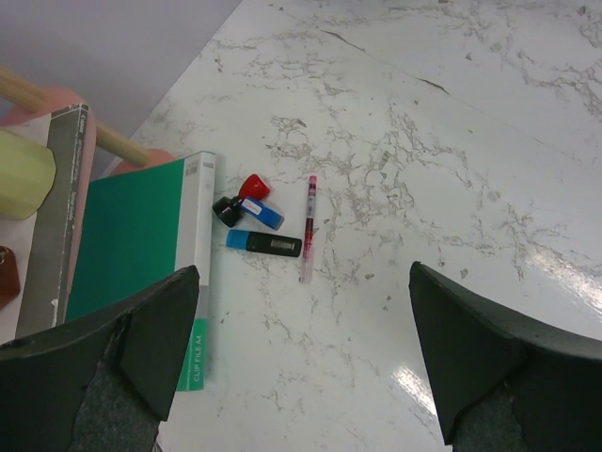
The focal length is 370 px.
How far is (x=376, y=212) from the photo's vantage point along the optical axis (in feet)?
1.488

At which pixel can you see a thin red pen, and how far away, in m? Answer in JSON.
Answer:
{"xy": [308, 225], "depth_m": 0.473}

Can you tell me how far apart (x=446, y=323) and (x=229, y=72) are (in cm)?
59.8

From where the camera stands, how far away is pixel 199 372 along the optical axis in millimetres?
447

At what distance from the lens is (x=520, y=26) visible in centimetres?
44.8

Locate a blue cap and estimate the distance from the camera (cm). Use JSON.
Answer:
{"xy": [236, 239], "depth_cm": 49.7}

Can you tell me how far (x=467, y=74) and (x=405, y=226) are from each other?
20.8 centimetres

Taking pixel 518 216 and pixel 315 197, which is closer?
pixel 518 216

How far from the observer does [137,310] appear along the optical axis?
9.9 cm

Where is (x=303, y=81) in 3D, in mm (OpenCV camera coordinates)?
(-5, -216, 546)

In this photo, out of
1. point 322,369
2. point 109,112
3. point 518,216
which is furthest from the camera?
point 109,112

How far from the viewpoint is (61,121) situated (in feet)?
1.288

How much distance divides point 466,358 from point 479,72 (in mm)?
456

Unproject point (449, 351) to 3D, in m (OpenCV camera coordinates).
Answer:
(0.042, 0.037, 0.108)

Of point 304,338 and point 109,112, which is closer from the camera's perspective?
point 304,338

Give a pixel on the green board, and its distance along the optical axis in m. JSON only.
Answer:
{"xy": [133, 236], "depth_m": 0.538}

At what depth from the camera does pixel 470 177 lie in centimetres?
42.4

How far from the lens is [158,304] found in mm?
111

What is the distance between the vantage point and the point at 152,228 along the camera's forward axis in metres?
0.527

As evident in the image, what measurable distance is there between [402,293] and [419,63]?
0.302m
